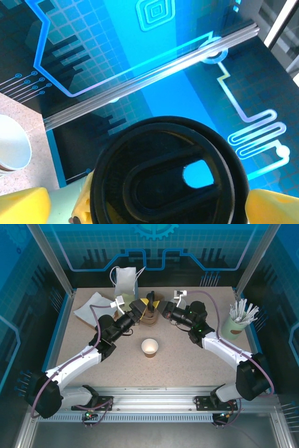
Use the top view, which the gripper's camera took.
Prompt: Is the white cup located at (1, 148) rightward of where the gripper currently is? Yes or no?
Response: No.

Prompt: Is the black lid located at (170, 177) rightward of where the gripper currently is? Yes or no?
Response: Yes.

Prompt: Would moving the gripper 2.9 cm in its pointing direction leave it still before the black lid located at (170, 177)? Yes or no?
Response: No.

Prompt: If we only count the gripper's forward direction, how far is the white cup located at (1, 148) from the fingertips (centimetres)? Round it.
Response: About 16 cm.

